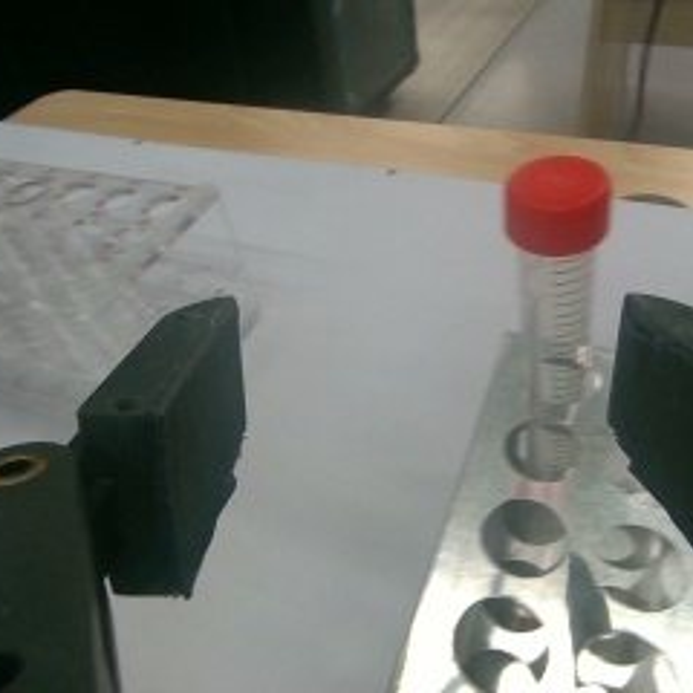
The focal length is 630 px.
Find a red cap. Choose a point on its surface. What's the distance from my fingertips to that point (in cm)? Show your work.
Where the fingertips would meet: at (433, 382), depth ~ 11.2 cm
Red cap: at (555, 212), depth ~ 11.9 cm
Forward = object depth - fingertip depth = 11.9 - 11.2 = 0.7 cm
Right of the fingertips ~ 2.4 cm
Down from the fingertips ~ -3.2 cm
Straight-line distance = sqrt(forward**2 + right**2 + down**2) = sqrt(0.7**2 + 2.4**2 + (-3.2)**2) = 4.1 cm
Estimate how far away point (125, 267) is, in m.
0.225
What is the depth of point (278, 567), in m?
0.215
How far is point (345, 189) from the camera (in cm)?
38.0
